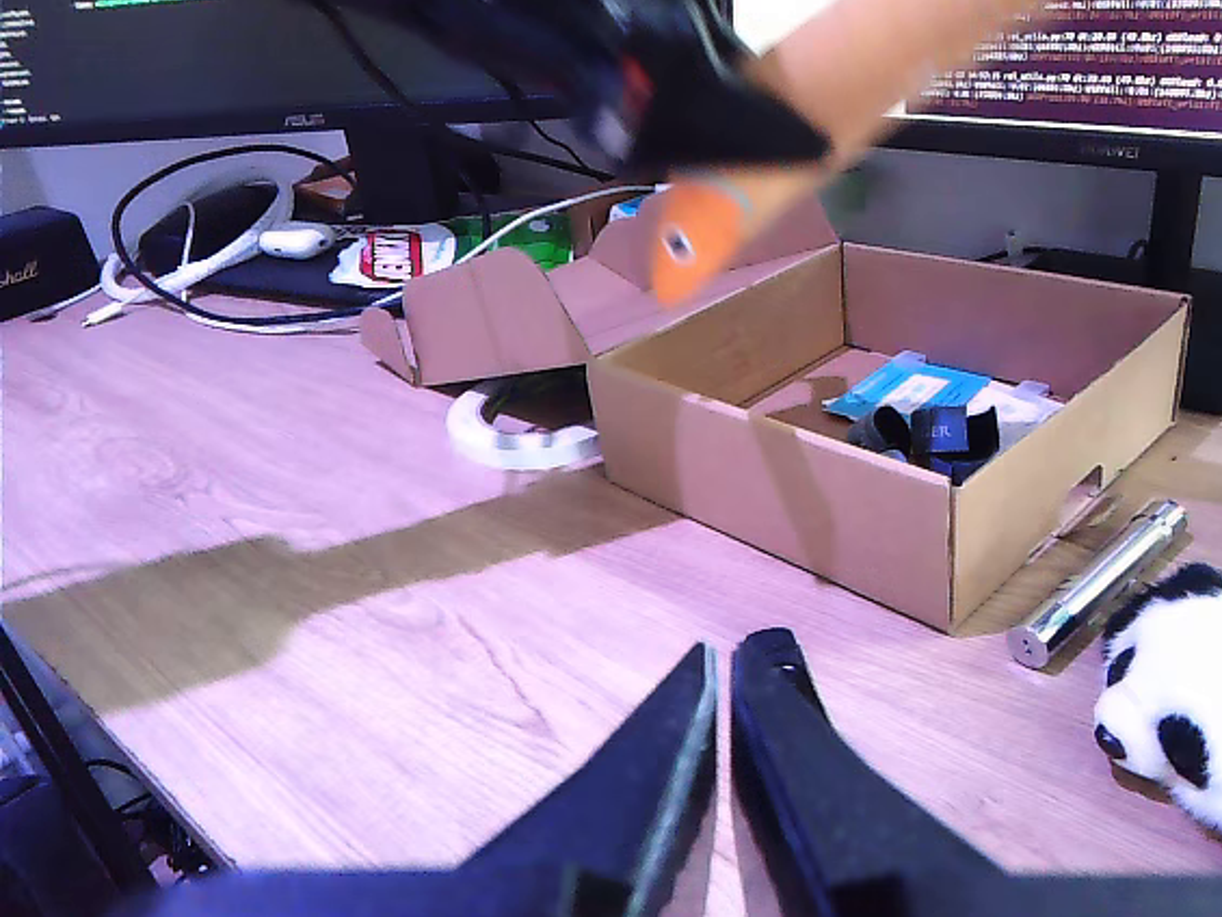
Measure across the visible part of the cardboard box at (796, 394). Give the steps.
Actual span: about 40.0 cm
Endpoints: (405, 294), (1115, 476)
Span in the image = sqrt((1115 - 405)^2 + (476 - 294)^2) = 733 px
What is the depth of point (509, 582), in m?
0.440
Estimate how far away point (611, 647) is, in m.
0.394
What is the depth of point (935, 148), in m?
0.592
